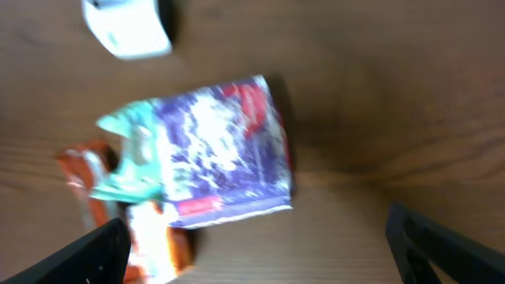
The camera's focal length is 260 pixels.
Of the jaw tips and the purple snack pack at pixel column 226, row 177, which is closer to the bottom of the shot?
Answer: the jaw tips
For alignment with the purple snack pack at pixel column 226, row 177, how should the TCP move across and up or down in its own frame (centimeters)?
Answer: left 2.1, then down 5.0
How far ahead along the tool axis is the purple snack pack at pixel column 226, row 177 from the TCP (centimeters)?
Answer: 11.8
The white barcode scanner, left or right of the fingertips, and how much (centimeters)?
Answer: left 15.0
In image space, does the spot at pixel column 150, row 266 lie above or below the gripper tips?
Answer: below
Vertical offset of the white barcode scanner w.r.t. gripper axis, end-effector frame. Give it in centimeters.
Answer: up 7.4
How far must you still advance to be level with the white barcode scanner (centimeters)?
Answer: 25.4
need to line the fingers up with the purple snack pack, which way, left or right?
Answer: left
